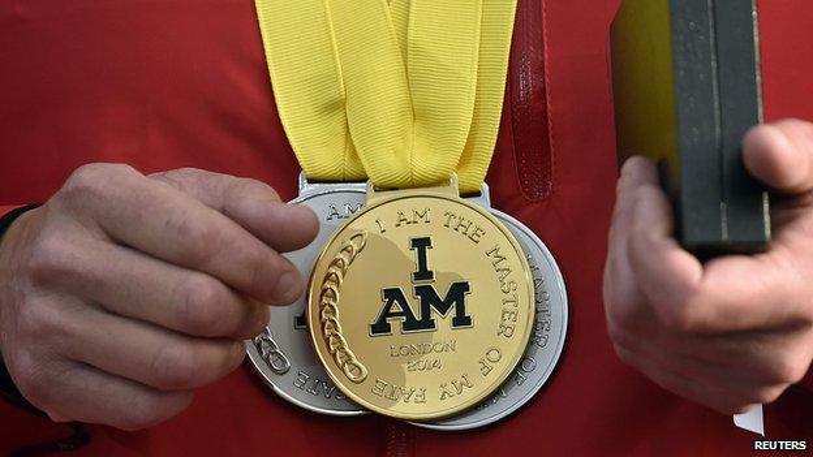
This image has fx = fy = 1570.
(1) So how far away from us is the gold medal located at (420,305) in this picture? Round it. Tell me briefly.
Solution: The depth is 22 inches.
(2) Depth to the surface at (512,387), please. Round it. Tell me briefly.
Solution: It's roughly 22 inches from the lens.
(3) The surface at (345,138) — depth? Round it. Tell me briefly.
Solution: Maybe 23 inches.
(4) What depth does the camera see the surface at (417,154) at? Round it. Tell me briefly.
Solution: About 22 inches.
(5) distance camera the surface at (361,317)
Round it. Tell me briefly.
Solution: Looks like 22 inches.
